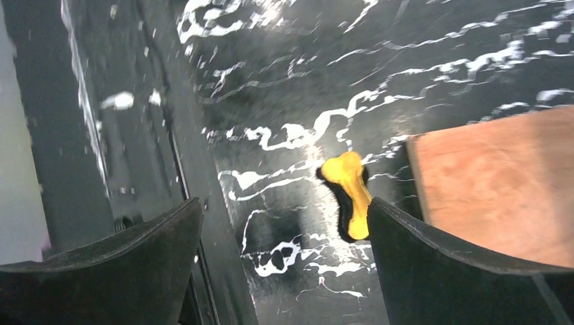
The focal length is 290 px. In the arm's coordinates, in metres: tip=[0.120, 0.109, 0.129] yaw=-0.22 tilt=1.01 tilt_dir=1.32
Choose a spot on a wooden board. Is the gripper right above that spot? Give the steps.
Wooden board: at (493, 167)
Going straight down, the gripper lands at: (270, 202)
Error right in the picture ~ 0.206 m
Error up in the picture ~ 0.030 m
Picture right, in the arm's axes = (cos(yaw), sin(yaw)) = (cos(-0.22), sin(-0.22)) = (0.976, -0.218)
Picture up, in the arm's axes = (-sin(yaw), cos(yaw)) = (0.218, 0.976)
Move = error right * picture right + error up * picture up = 0.206 * (0.976, -0.218) + 0.030 * (0.218, 0.976) = (0.208, -0.016) m
Goal = tip + move = (0.120, 0.109) + (0.208, -0.016) = (0.328, 0.093) m
Length of the move = sqrt(0.208**2 + (-0.016)**2) = 0.209 m
Lined up (within 0.02 m)? 0.209 >= 0.02, so no
